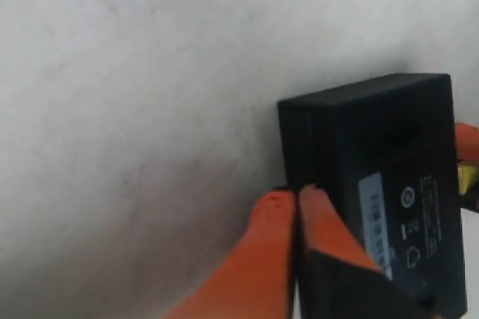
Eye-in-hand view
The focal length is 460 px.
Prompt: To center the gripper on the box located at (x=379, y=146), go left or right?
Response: right

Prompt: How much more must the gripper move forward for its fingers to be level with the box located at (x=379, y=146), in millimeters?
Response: 8 millimeters

